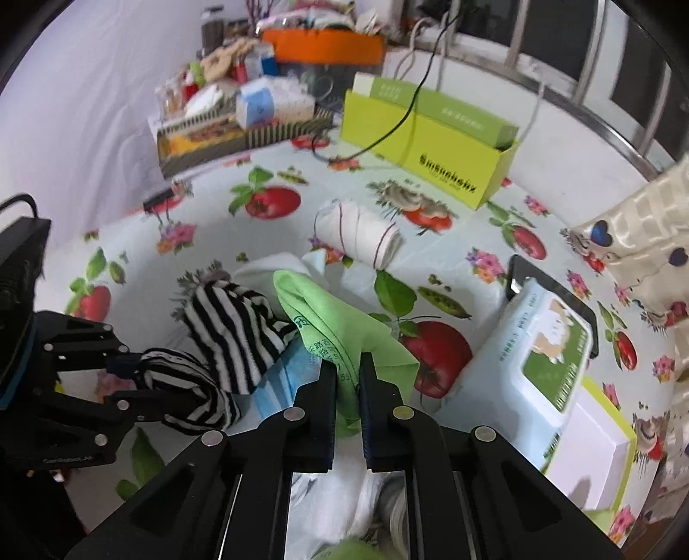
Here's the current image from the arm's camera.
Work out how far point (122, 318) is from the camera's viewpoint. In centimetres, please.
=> It's roughly 18.2 centimetres from the lens.
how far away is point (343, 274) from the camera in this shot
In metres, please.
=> The camera is 0.239 metres from point (343, 274).
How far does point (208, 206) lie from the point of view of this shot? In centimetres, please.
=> About 28.4 centimetres.
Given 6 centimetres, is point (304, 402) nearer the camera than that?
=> no
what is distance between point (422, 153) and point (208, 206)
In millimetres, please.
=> Somewhere around 299 millimetres.
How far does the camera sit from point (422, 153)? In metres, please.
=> 0.331 metres, roughly.
